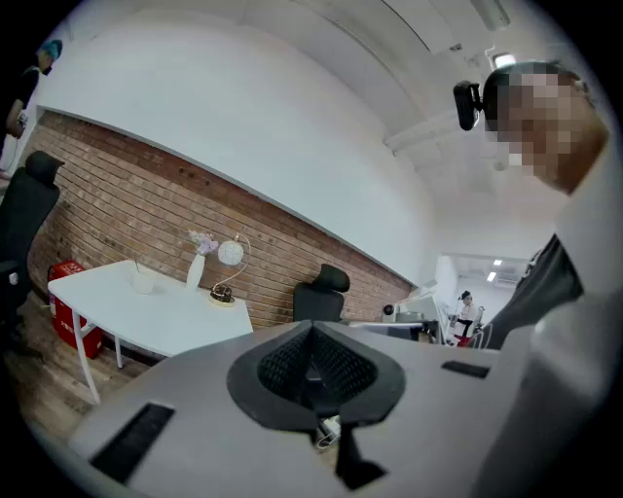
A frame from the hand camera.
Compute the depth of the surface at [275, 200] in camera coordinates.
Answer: roughly 87.6 cm
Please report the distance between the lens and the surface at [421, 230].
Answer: roughly 207.2 cm
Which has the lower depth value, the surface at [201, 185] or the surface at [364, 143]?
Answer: the surface at [201, 185]
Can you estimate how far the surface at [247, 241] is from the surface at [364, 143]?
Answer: roughly 144.8 cm
